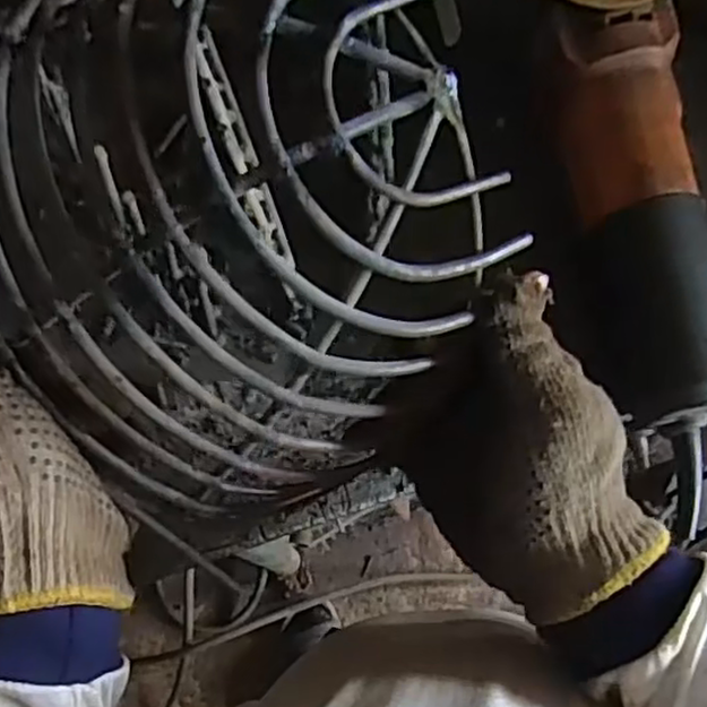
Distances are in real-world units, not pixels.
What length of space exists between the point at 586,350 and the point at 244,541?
21.9cm

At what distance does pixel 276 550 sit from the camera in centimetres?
103.7

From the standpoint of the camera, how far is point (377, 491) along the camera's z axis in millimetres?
421

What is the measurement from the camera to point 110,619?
0.312 meters

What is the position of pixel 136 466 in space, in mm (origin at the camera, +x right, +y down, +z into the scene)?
(-93, 53, 338)

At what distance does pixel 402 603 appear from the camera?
1241 mm

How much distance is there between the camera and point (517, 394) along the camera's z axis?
0.971 feet

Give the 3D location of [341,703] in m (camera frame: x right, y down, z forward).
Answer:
(-0.005, 0.144, 0.292)

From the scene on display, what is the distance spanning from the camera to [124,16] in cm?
28.2

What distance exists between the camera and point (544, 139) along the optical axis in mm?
458

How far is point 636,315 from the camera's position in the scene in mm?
418

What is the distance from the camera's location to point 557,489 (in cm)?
28.4

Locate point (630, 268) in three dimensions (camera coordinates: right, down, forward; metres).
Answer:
(0.145, -0.037, 0.420)
